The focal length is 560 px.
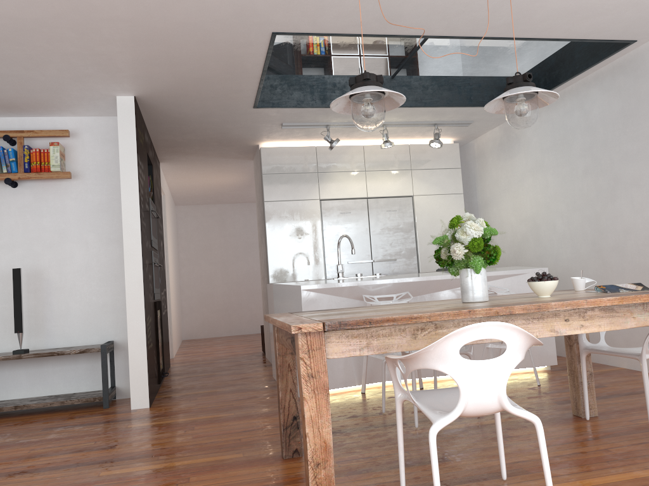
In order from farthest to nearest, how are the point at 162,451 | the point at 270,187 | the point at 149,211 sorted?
1. the point at 270,187
2. the point at 149,211
3. the point at 162,451

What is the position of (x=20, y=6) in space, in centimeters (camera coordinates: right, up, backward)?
(-166, 130, -307)

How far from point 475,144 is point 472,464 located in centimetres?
503

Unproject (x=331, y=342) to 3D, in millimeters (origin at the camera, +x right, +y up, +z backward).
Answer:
(26, -385, -2183)

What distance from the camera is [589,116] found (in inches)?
192

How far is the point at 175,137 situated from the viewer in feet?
19.3

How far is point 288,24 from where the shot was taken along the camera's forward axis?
11.5 ft

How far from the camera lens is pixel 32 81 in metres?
4.14

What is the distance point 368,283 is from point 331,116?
1945mm

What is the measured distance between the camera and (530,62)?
530 cm

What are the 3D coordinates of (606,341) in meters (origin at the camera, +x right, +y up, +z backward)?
(2.42, -0.85, -4.82)

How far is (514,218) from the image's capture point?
615cm

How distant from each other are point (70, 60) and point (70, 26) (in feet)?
1.69

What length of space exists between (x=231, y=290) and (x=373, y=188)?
4.97 m

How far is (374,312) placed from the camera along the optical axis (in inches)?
99.7

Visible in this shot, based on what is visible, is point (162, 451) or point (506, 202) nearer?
point (162, 451)

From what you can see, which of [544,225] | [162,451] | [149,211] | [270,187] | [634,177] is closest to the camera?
[162,451]

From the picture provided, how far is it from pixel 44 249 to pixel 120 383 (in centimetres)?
134

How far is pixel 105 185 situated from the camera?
197 inches

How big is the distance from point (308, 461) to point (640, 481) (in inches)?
52.5

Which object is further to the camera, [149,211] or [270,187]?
[270,187]

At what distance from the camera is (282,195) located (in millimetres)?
6304

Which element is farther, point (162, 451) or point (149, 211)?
point (149, 211)
